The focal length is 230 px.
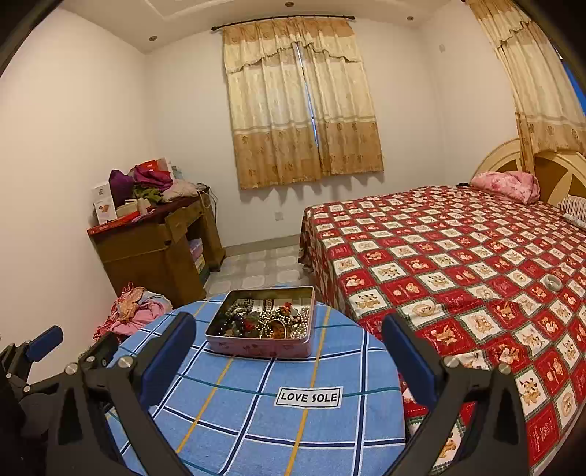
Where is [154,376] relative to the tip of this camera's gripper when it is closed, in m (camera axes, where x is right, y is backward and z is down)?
(-0.051, 0.065, 0.011)

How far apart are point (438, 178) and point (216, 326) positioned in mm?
2858

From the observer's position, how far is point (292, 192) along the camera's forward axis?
7.451 feet

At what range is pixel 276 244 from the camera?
2.455 meters

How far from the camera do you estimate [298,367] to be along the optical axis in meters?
0.337

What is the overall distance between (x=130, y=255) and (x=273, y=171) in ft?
4.937

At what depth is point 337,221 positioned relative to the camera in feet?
3.470

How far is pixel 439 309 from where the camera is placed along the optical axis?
14.39 inches

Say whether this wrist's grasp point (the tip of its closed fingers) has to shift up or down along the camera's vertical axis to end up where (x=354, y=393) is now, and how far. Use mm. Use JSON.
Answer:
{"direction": "down", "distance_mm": 164}

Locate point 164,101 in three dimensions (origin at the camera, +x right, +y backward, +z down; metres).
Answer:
(-1.305, -1.759, -1.595)

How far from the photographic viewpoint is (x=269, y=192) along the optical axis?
7.392ft

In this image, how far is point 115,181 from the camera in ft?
3.669

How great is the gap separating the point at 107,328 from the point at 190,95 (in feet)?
7.370

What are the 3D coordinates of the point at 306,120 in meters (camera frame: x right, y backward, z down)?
(0.195, -1.934, -1.266)

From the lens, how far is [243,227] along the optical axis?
2382mm

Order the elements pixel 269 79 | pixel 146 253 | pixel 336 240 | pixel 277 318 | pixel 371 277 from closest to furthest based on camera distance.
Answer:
pixel 277 318, pixel 371 277, pixel 336 240, pixel 146 253, pixel 269 79

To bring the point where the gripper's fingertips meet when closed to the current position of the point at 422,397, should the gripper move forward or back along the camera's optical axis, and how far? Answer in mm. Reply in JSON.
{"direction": "back", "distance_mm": 69}

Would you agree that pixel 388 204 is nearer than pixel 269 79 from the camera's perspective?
Yes

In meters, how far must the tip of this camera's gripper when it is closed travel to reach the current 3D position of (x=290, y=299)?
0.373

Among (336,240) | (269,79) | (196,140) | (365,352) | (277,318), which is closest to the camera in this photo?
(365,352)

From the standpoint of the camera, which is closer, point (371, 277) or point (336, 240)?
point (371, 277)

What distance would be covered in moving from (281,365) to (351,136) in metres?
2.224

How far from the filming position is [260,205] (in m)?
2.301

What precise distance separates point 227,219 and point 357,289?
79.37 inches

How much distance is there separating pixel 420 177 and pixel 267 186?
1.768 metres

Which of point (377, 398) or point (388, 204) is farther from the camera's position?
point (388, 204)

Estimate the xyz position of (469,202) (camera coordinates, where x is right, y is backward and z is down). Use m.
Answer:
(1.159, -1.045, -0.302)
